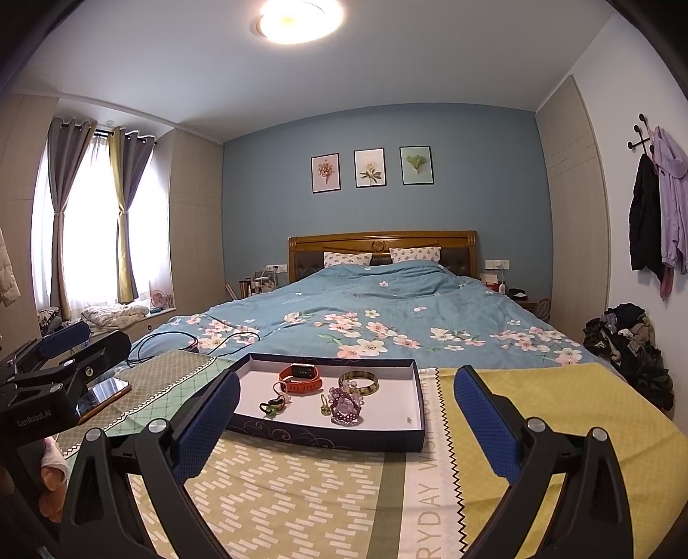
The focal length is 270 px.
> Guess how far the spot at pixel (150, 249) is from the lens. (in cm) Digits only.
221.0
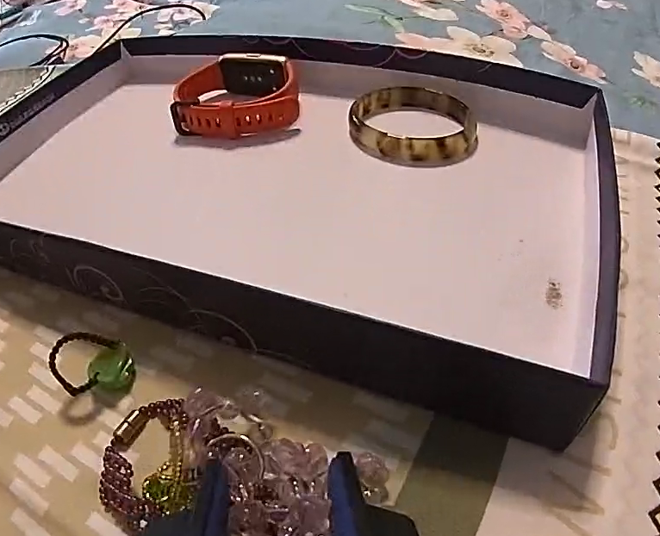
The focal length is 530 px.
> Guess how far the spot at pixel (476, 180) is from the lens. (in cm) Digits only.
22.3
